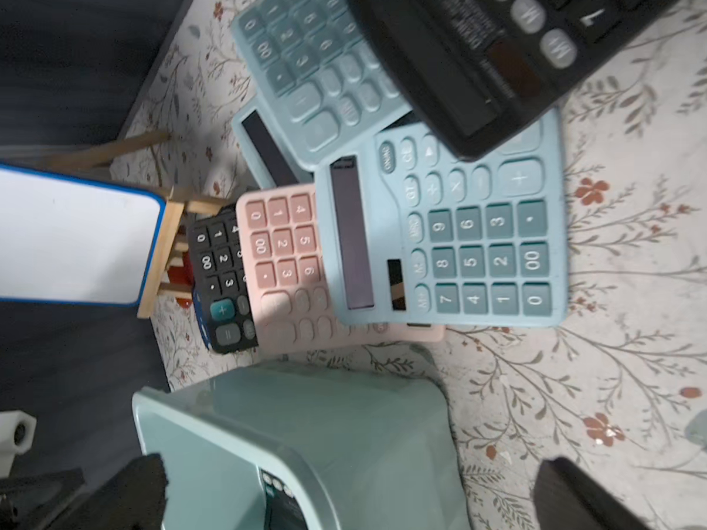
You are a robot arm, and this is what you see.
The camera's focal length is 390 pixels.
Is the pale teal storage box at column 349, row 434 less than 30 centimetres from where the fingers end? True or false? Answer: true
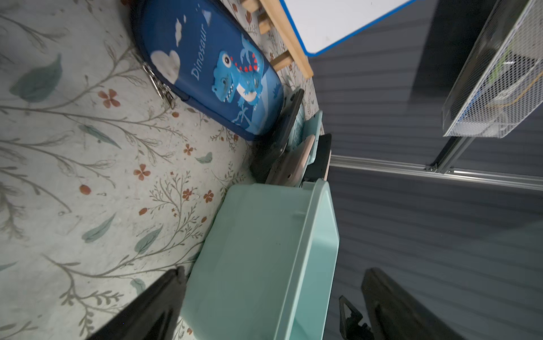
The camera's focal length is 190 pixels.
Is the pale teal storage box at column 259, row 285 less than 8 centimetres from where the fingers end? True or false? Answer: false
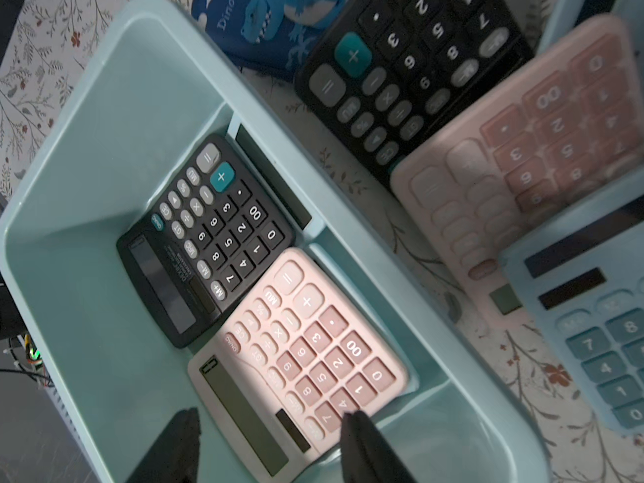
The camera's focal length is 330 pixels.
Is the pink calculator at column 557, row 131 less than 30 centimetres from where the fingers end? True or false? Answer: true
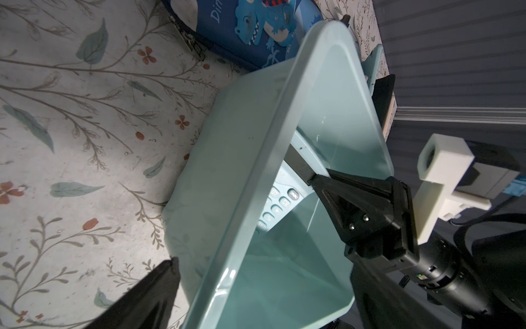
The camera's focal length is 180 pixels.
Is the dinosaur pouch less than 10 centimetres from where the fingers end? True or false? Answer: false
